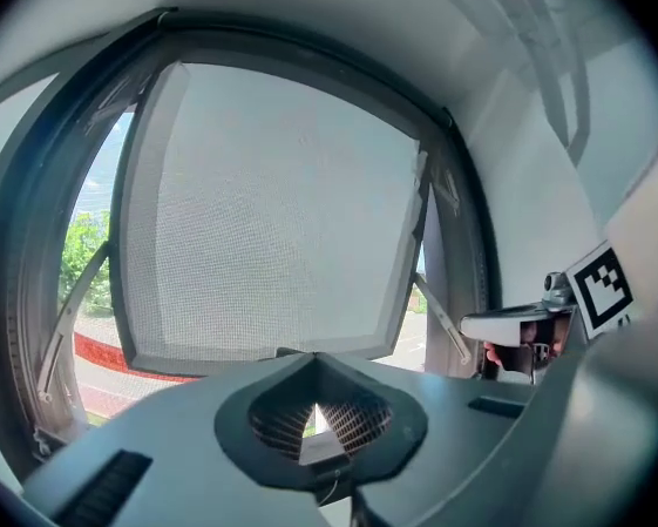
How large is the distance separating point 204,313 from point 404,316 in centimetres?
58.5

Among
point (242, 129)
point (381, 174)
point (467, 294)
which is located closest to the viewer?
point (242, 129)

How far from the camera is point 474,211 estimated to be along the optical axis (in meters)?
0.39

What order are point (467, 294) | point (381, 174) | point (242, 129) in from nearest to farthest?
point (242, 129) → point (467, 294) → point (381, 174)

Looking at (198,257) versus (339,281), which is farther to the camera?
(339,281)

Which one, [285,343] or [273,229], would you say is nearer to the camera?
[273,229]

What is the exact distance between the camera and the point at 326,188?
1.362 ft

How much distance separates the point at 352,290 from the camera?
0.50 m

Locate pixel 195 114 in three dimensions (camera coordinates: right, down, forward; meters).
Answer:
(-0.287, -0.327, 0.253)

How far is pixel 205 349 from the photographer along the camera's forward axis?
0.35 meters

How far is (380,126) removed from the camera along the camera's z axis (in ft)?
1.47

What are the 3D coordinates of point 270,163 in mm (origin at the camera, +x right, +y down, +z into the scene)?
(-129, -223, 349)

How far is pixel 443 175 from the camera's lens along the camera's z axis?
0.46m

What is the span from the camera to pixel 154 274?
0.925 feet

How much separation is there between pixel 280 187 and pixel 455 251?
1.608 feet

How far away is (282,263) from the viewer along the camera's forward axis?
0.40 m

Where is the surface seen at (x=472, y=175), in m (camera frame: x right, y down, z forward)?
(0.416, -0.249, 0.405)

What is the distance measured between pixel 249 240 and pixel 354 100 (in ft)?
1.54

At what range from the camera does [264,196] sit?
35.9cm

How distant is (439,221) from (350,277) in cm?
33.8

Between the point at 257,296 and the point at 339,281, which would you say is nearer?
the point at 257,296

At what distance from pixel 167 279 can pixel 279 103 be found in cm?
48.4

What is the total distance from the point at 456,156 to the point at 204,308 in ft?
2.59
